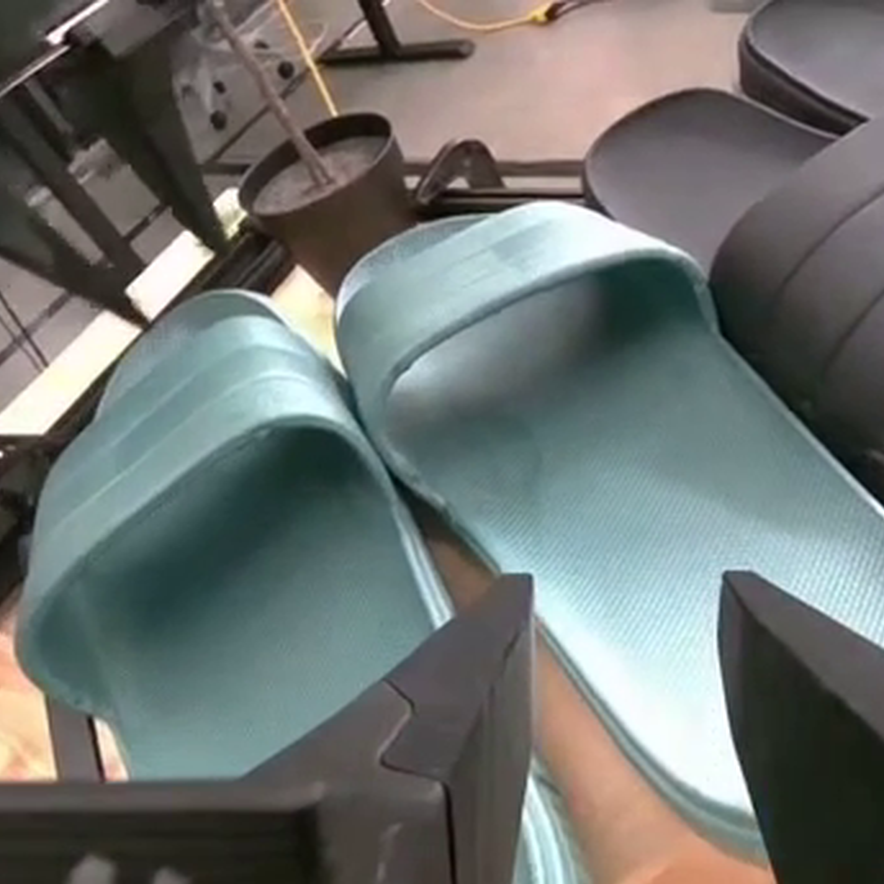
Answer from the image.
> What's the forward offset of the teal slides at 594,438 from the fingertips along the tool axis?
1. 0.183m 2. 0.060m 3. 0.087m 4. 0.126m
4
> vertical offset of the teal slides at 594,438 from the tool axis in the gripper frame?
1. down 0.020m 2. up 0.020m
1
